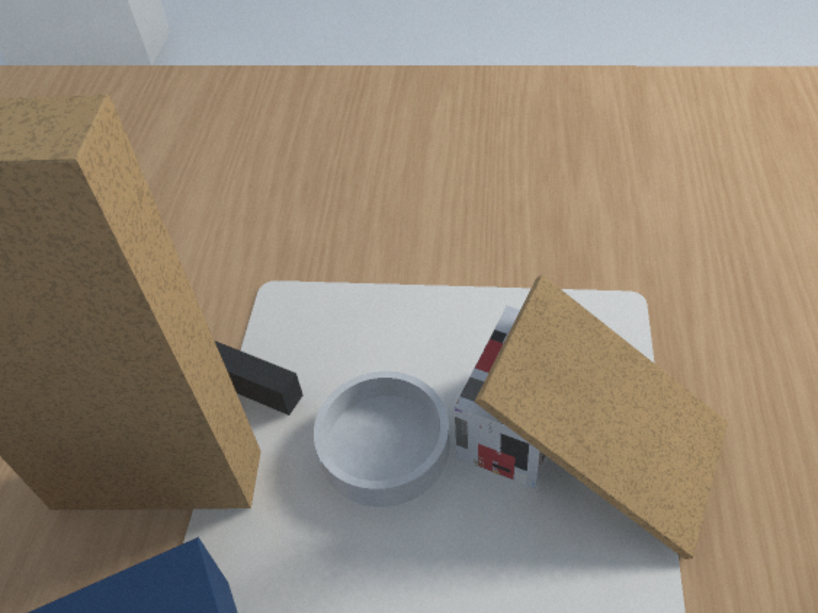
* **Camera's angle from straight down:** 40 degrees
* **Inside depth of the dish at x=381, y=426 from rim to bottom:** 0.02 metres
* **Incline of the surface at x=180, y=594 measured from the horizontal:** 0 degrees
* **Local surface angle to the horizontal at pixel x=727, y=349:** 0 degrees
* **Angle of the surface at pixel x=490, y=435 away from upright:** 0 degrees
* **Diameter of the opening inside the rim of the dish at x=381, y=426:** 0.07 metres
